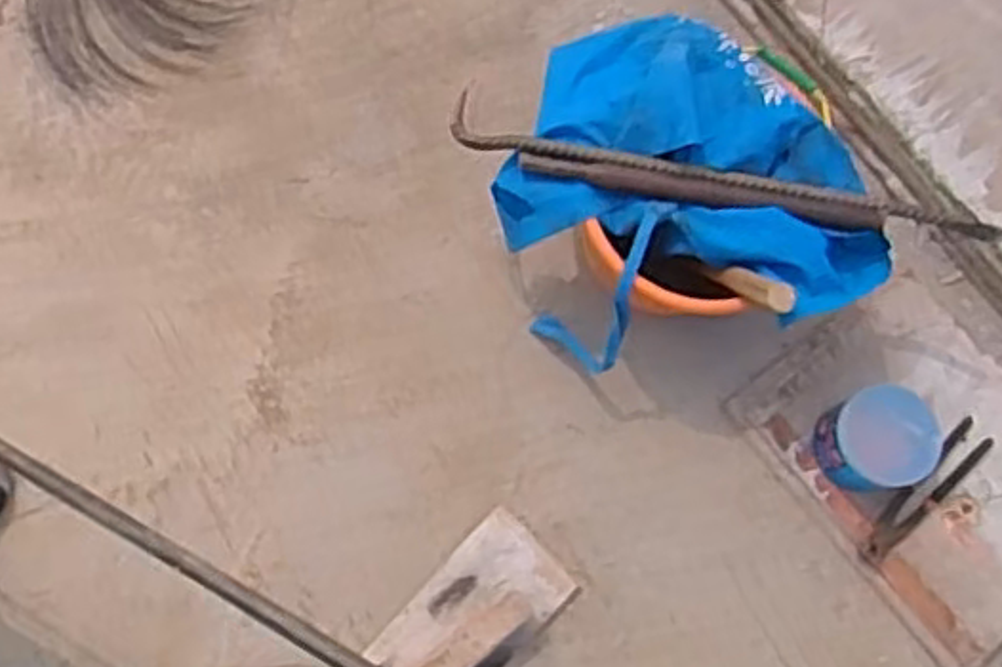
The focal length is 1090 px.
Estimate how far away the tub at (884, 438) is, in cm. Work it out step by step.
Edges: (810, 438), (943, 438)
True size ≈ 16.7 cm
Size in pixels = 943 − 810 = 133 px
Distance from the camera = focal length × true size / size in pixels = 1090 × 16.7 / 133 = 136.9 cm
